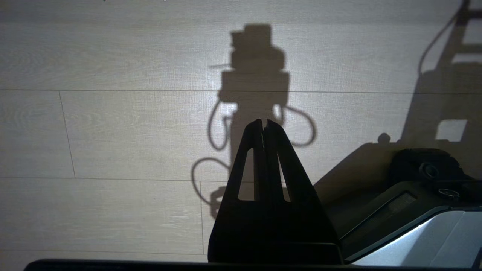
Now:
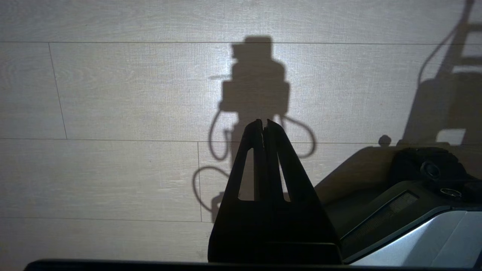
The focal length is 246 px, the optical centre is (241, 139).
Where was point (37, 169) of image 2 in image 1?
[46, 205]
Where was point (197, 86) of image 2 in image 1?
[199, 130]
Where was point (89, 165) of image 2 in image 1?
[96, 201]
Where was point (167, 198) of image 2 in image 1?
[171, 232]
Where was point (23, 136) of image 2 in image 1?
[33, 174]
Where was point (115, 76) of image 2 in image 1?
[121, 121]
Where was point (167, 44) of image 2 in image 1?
[171, 92]
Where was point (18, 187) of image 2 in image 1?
[27, 222]
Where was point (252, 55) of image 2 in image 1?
[252, 102]
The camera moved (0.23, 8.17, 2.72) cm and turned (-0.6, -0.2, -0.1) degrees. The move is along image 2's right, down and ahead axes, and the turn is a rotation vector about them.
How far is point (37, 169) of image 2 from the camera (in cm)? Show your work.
In image 1: (46, 205)
Lens distortion: small
Without the rotation = (46, 205) rotated by (0.6, 0.2, 0.1) degrees = (48, 202)
Parallax in y = 202 - 169 = 33 px
Pixels from centre = 202 - 139 = 63 px
Depth = (focal length · move down - pixels from centre · move ahead) / parallax = (246 · 8.17 - 63 · 2.72) / 33 = (2009.82 - 171.36) / 33 = 1838.46 / 33 = 55.7 cm
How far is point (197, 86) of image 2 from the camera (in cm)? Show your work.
In image 1: (199, 130)
Lens distortion: small
Without the rotation = (199, 130) rotated by (0.6, 0.2, 0.1) degrees = (200, 127)
Parallax in y = 127 - 86 = 41 px
Pixels from centre = 127 - 139 = -12 px
Depth = (focal length · move down - pixels from centre · move ahead) / parallax = (246 · 8.17 - (-12) · 2.72) / 41 = (2009.82 - (-32.64)) / 41 = 2042.46 / 41 = 49.8 cm
